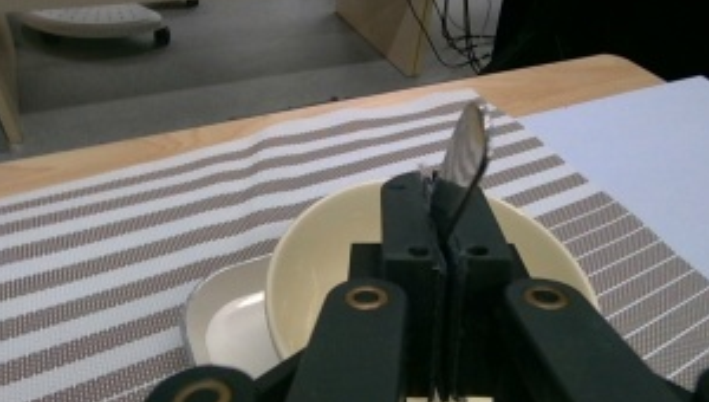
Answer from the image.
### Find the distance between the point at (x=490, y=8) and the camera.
about 176.7 centimeters

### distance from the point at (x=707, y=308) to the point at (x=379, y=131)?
about 23.1 centimeters

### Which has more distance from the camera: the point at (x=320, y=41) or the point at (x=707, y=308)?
the point at (x=320, y=41)

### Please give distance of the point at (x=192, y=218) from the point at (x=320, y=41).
about 161.6 centimeters

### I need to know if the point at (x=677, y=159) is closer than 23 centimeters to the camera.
no

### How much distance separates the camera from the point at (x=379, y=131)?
about 37.5 centimeters

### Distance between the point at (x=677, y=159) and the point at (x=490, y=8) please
about 154.1 centimeters

